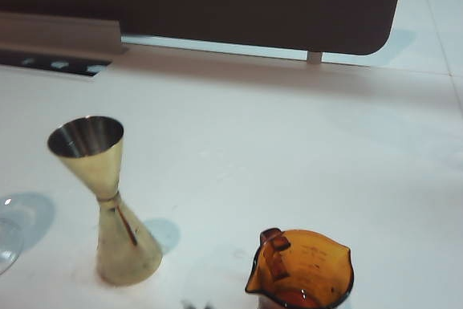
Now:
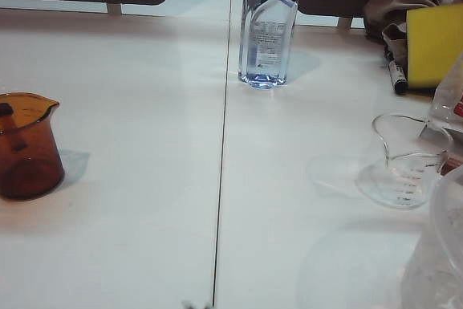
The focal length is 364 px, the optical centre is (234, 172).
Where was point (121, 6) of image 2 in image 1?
[323, 54]
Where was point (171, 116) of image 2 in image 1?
[428, 234]
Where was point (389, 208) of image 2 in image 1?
out of view
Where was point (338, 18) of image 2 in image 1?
out of view
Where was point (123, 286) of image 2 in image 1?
out of view
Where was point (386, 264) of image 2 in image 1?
out of view
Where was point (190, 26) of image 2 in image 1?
[405, 83]
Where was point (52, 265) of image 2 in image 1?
out of view
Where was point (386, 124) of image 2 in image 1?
out of view
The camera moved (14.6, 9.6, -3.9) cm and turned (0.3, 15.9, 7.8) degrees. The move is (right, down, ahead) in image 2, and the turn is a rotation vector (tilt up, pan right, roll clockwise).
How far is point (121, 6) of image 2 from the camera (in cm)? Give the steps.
In image 1: (323, 54)
Lens distortion: small
Corrected for the turn = (323, 54) rotated by (-0.3, -15.9, -7.8) degrees = (204, 55)
Shift in x = 204 - 121 = 83 px
Pixels from centre = 204 - 234 = -30 px
Depth = (focal length × move right - pixels from centre × move ahead) / shift = (364 × 14.6 - (-30) × (-3.9)) / 83 = (5314.4 - 117) / 83 = 5197.4 / 83 = 62.6 cm
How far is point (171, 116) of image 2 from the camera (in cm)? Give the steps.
In image 1: (428, 234)
Lens distortion: small
Corrected for the turn = (428, 234) rotated by (-0.3, -15.9, -7.8) degrees = (319, 212)
Shift in x = 319 - 171 = 148 px
Pixels from centre = 319 - 234 = 85 px
Depth = (focal length × move right - pixels from centre × move ahead) / shift = (364 × 14.6 - 85 × (-3.9)) / 148 = (5314.4 - (-331.5)) / 148 = 5645.9 / 148 = 38.1 cm
